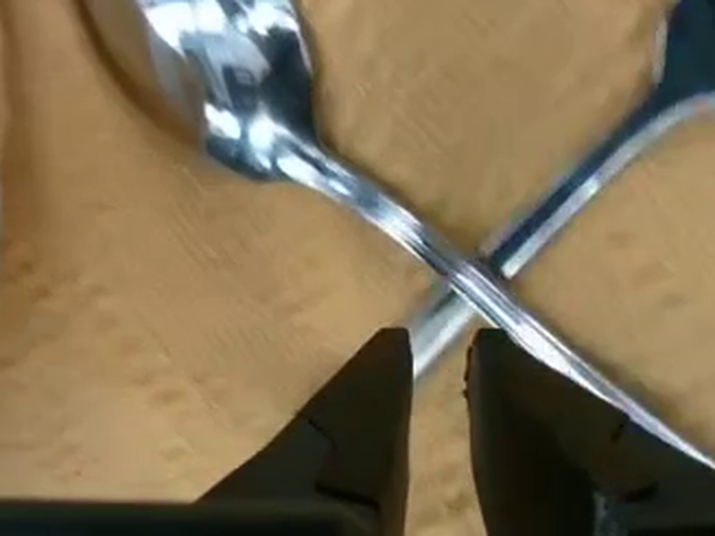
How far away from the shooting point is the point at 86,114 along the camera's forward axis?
0.377ft

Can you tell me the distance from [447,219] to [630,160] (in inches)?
1.11

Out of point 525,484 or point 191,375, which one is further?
point 191,375

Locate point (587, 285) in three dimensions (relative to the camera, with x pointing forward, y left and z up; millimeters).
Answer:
(110, -36, -3)

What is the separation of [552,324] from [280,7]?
64 millimetres

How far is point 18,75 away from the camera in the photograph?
113mm

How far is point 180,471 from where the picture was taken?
13.9 centimetres

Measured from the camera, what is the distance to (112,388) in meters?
0.133

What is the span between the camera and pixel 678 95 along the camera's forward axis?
0.098 metres

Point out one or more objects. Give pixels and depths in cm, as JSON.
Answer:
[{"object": "spoon", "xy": [226, 68], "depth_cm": 10.6}]

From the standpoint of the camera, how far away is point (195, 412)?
5.23 inches

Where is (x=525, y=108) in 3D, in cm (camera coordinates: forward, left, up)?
(10.3, -2.5, 2.3)

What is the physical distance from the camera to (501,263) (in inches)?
4.35

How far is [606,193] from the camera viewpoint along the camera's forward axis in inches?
4.13

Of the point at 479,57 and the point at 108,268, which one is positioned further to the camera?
the point at 108,268

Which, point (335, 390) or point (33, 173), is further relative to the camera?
point (33, 173)

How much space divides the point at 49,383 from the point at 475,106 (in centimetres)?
9.4
